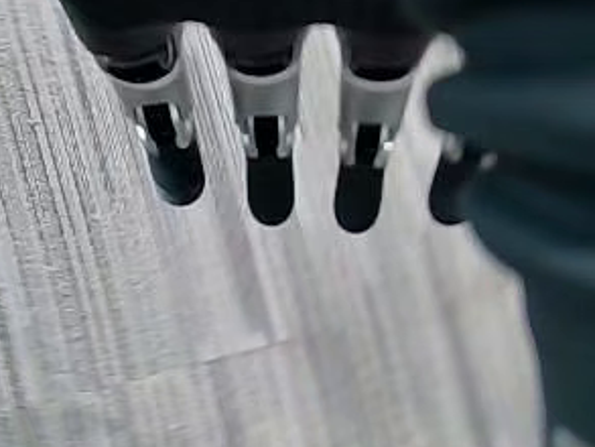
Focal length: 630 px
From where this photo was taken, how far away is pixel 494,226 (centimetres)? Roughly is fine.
6 centimetres or so.
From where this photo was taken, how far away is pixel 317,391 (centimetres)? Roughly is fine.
65 centimetres or so.
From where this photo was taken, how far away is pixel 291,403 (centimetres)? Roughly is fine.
63 centimetres or so.
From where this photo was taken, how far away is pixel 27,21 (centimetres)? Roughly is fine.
64 centimetres or so.
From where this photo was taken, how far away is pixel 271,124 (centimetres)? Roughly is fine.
17 centimetres or so.
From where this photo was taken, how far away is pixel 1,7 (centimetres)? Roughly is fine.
64 centimetres or so.
